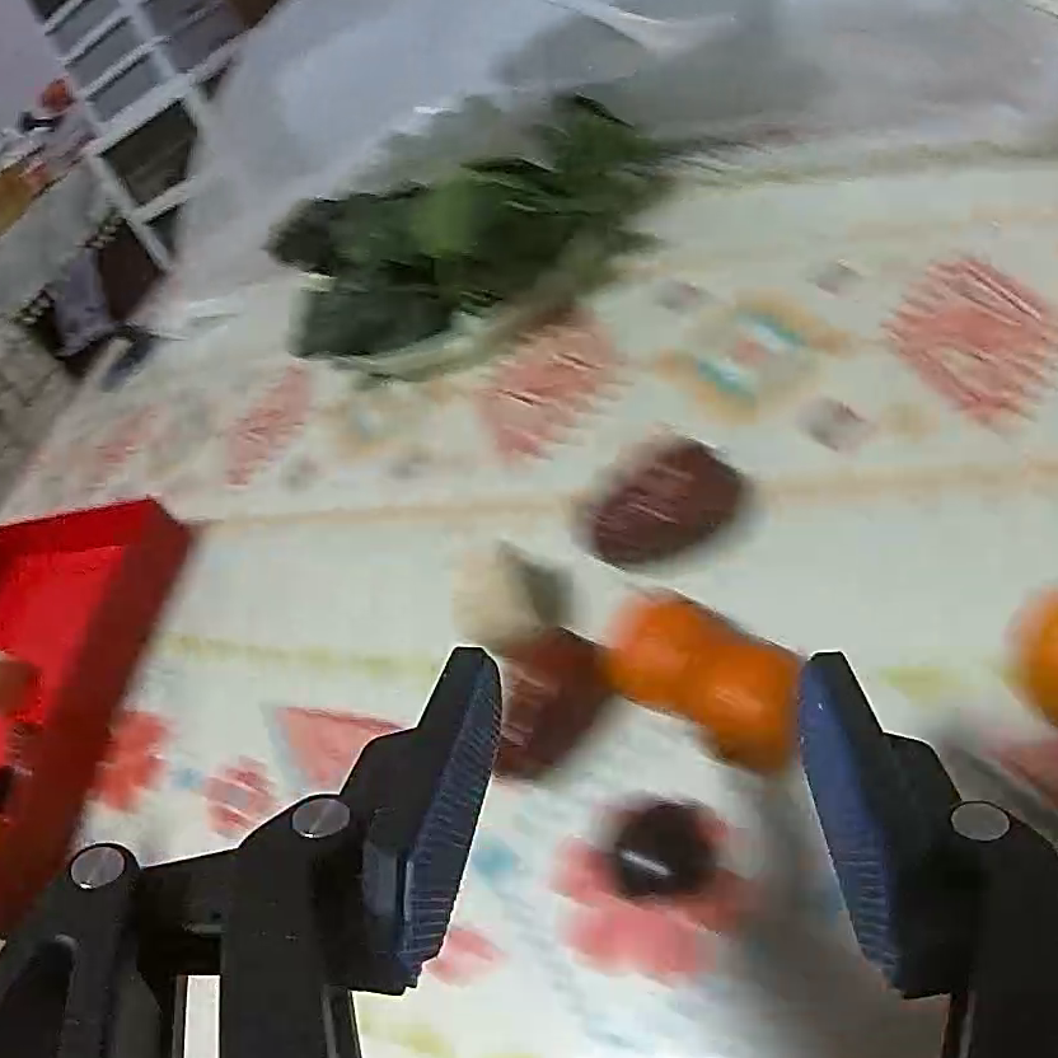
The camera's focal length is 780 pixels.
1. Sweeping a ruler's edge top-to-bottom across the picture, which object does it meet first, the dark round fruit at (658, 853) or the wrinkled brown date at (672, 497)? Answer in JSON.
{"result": "the wrinkled brown date"}
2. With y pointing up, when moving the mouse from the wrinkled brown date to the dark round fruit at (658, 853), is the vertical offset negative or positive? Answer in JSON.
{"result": "negative"}
